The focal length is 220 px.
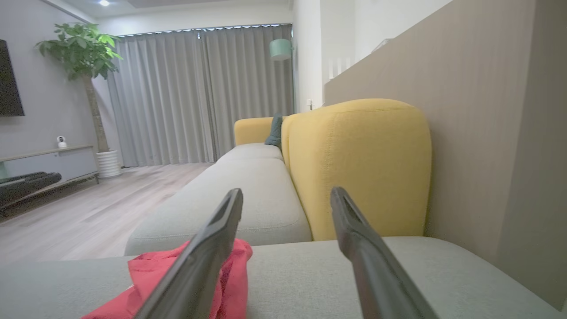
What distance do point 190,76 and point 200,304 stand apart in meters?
3.999

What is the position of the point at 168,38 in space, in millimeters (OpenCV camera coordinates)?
(-1777, -2123, 3276)

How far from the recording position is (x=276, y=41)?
2865 mm

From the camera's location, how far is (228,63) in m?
3.427

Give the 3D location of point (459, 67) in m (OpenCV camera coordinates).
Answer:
(0.399, -0.251, 0.481)

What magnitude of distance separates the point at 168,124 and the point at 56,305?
12.295 ft

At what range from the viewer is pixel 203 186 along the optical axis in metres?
0.962

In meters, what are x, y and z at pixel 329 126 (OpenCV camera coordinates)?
(0.116, -0.128, 0.557)

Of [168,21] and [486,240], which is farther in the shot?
[168,21]

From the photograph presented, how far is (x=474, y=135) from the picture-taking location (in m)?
0.461

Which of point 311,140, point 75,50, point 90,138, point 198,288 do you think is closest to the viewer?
point 198,288

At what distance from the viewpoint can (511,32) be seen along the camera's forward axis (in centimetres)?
35.8

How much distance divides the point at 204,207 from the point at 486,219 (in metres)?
0.750

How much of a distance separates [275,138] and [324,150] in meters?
1.895

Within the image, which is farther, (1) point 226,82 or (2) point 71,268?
(1) point 226,82

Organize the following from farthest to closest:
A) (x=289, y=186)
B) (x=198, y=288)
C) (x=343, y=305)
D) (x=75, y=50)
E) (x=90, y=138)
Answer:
(x=90, y=138) > (x=75, y=50) > (x=289, y=186) > (x=343, y=305) > (x=198, y=288)

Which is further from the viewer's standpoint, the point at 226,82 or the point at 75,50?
the point at 226,82

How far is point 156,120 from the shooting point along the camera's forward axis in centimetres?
354.3

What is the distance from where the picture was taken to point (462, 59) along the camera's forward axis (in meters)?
0.470

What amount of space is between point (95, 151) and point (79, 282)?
3496 mm

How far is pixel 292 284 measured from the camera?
345mm

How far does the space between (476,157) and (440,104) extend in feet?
0.570

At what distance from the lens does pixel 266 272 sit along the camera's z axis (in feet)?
1.238
